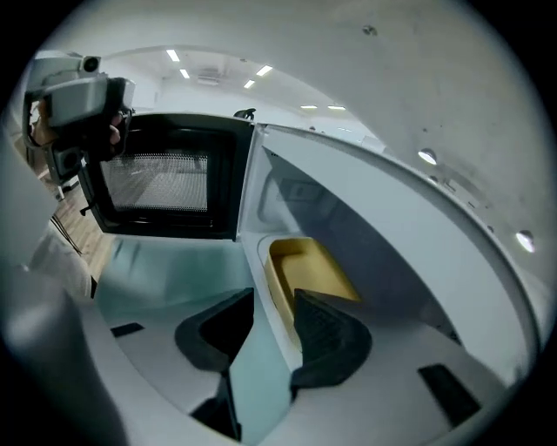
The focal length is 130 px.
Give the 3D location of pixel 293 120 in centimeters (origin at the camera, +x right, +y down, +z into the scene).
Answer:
(79.0, -486.5, 525.1)

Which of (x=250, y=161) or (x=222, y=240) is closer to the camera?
(x=250, y=161)

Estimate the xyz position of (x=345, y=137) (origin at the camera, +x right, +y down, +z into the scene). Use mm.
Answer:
(2743, -3449, 4334)

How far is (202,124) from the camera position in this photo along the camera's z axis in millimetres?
141

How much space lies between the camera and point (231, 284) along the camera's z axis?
9.11 inches

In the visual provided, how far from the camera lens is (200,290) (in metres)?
0.21

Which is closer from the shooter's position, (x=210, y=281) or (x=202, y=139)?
(x=202, y=139)

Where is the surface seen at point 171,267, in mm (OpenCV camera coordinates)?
(-210, 87, 212)

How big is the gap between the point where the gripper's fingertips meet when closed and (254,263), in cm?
14.0

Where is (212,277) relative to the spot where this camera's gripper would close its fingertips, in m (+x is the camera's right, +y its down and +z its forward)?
(-0.117, 0.051, 0.124)

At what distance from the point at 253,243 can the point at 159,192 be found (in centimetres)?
21.6

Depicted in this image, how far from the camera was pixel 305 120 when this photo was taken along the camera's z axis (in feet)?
17.46

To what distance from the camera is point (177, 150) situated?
0.523 ft

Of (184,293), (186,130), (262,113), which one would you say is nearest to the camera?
(186,130)

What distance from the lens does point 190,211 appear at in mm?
239

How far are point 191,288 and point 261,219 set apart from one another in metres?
0.19

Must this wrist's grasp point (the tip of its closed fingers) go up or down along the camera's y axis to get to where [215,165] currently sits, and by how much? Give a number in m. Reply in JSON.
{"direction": "up", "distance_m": 0.149}

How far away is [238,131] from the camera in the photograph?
16.0 centimetres

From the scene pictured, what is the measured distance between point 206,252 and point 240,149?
217mm

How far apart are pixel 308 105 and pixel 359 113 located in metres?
3.09

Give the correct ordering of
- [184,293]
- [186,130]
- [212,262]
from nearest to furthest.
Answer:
1. [186,130]
2. [184,293]
3. [212,262]

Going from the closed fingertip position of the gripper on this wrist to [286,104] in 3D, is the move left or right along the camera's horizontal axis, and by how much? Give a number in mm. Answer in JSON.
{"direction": "right", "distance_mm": 455}

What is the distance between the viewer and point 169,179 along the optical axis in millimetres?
191

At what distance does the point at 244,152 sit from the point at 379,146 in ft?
18.41

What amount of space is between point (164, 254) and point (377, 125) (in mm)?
4703

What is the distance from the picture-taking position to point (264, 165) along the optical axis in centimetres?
20.3
